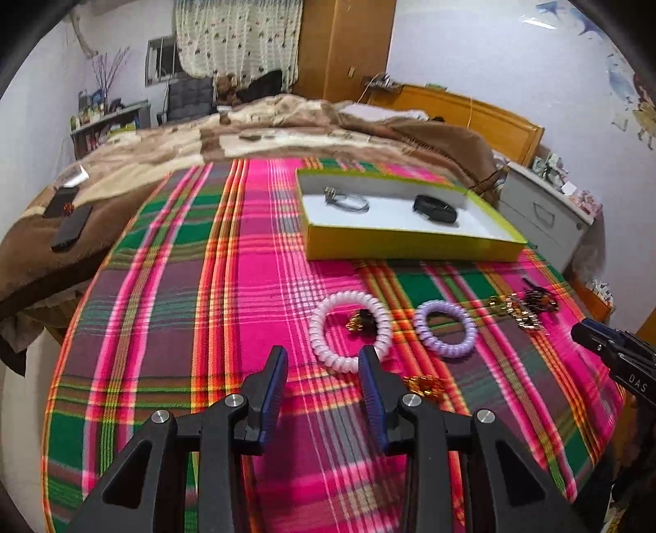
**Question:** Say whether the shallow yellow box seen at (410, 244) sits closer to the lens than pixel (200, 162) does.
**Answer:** yes

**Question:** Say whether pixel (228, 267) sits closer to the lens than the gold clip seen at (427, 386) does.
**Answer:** no

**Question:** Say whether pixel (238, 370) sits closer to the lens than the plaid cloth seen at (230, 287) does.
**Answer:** yes

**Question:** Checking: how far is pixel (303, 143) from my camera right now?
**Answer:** 70.6 centimetres

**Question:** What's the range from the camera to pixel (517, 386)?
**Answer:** 13.9 centimetres

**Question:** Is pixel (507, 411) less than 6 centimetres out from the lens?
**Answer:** no

